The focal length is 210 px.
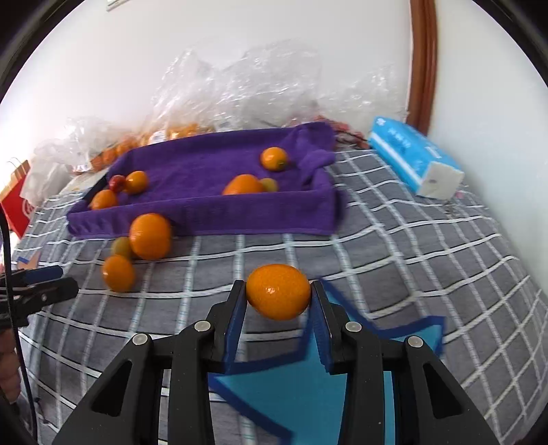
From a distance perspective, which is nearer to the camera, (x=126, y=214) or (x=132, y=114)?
(x=126, y=214)

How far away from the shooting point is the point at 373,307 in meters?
0.131

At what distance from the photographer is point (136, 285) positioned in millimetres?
148

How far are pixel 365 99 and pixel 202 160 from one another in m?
0.355

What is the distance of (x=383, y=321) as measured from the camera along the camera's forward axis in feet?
0.400

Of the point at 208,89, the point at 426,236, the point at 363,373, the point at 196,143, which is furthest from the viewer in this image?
the point at 208,89

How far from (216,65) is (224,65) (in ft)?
0.062

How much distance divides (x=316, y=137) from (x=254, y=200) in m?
0.212

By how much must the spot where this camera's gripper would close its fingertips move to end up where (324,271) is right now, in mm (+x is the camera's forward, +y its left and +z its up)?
(29, -35, 7)

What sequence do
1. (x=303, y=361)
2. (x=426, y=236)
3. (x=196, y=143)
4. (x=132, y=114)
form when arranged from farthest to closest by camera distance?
(x=132, y=114)
(x=196, y=143)
(x=426, y=236)
(x=303, y=361)

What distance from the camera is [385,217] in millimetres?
193

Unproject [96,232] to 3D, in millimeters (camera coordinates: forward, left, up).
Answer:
(181, 216, 1)

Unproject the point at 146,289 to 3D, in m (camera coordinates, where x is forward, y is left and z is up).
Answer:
(0.146, 0.110, -0.047)

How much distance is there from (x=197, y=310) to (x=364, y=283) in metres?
0.123

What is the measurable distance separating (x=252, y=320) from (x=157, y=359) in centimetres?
7.7

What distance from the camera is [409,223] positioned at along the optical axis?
0.602ft

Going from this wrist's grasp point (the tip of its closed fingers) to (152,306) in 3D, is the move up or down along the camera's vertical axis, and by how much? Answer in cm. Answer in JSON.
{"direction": "down", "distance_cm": 2.0}

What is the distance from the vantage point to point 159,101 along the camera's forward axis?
13.46 inches

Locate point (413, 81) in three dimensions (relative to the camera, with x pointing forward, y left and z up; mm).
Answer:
(367, -362, 406)

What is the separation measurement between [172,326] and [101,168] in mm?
480

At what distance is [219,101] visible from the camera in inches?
13.72

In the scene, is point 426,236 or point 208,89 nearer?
point 426,236

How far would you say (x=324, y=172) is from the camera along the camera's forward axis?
0.206 meters

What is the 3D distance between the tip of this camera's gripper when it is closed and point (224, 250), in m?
0.072

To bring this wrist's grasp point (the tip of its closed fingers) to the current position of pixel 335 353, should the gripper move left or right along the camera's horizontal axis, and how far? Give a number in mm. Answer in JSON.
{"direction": "right", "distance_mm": 20}

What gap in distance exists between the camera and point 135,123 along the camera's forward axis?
41.3 cm

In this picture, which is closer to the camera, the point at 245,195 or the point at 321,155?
the point at 245,195
